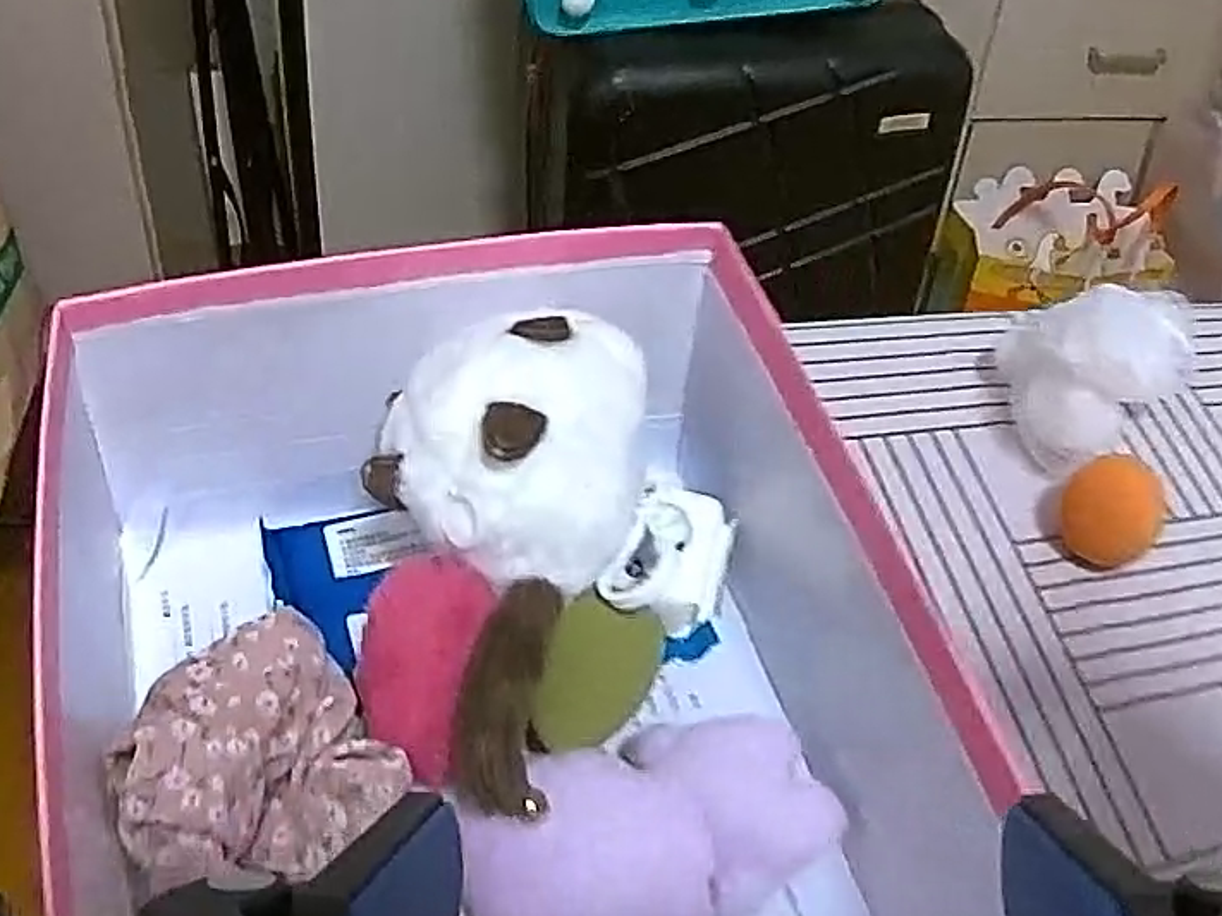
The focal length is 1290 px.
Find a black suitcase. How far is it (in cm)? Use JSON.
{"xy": [755, 145], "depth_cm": 98.1}
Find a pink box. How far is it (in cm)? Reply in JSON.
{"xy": [858, 786], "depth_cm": 34.6}
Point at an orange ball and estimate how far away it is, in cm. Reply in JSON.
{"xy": [1109, 512], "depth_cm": 44.5}
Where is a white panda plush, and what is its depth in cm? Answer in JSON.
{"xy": [531, 439], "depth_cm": 32.8}
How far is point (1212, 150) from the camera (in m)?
1.314
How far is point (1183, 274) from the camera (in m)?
1.397
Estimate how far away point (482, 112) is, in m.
1.136
